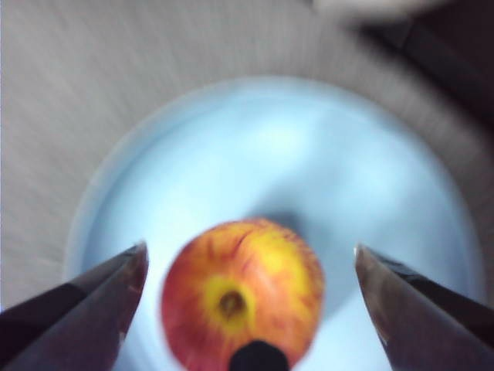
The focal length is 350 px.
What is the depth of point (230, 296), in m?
0.126
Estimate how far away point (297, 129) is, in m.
0.189
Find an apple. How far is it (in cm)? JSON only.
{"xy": [244, 284], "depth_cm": 12.6}
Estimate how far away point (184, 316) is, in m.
0.102
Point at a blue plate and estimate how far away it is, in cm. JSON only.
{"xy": [301, 154], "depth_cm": 19.2}
